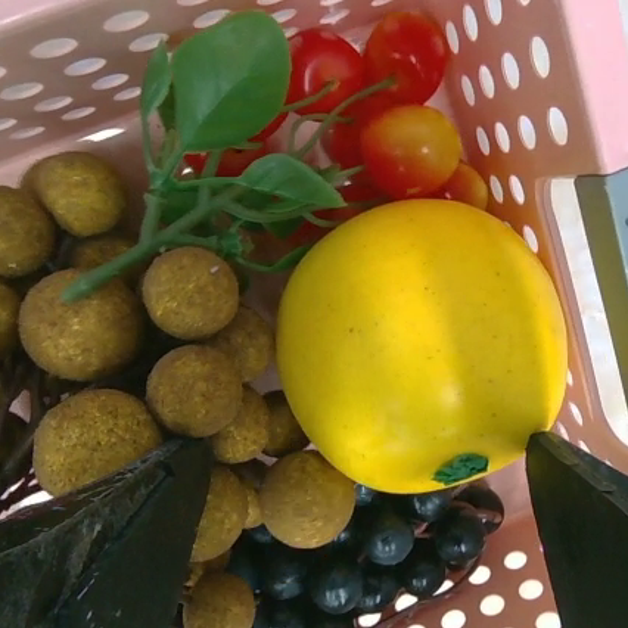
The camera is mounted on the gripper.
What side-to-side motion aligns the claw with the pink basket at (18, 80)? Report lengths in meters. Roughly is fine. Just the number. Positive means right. -0.07
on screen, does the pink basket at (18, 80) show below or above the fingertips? above
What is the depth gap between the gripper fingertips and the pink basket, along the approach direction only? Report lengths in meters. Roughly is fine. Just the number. 0.04
